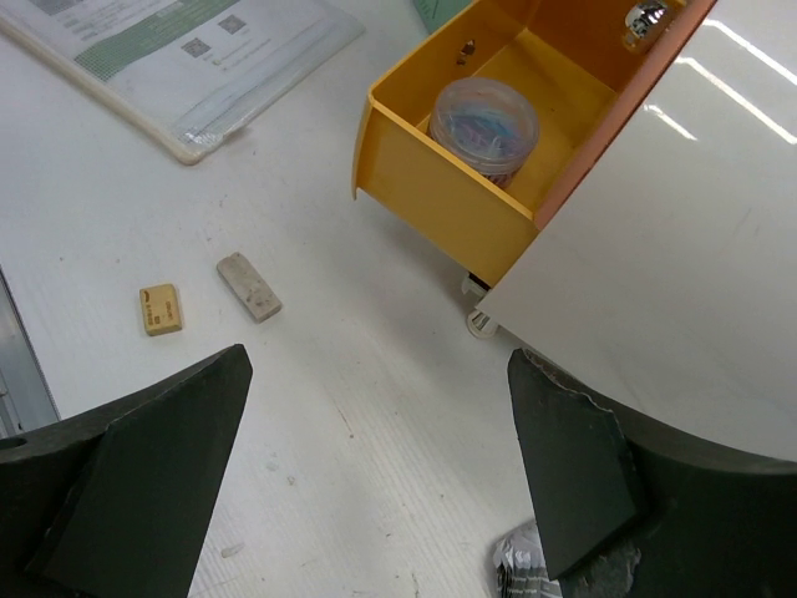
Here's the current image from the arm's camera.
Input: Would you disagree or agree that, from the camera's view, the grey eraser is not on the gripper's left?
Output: disagree
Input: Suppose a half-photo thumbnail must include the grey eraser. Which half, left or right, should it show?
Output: left
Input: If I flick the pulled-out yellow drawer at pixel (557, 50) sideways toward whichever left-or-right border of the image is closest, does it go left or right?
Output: right
